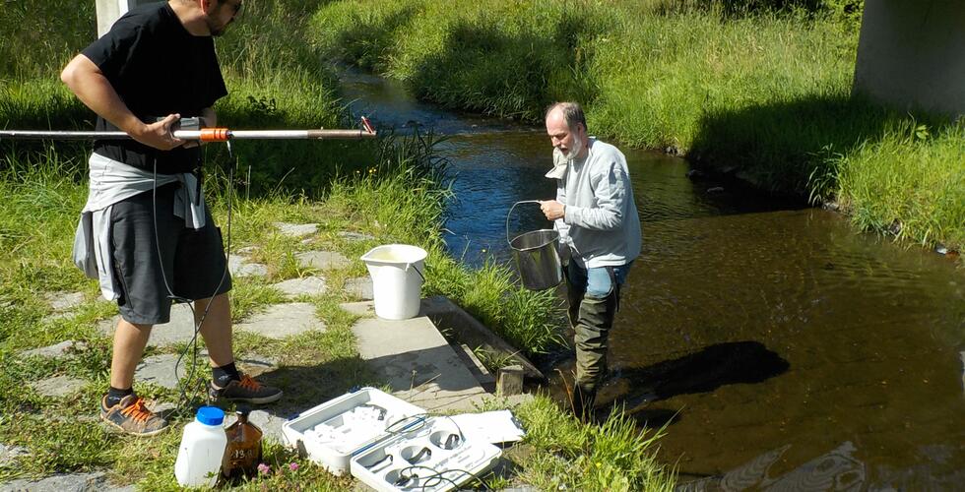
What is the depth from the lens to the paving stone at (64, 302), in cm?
523.8
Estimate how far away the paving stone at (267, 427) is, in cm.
392.2
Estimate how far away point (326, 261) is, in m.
6.12
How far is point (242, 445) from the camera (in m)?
3.41
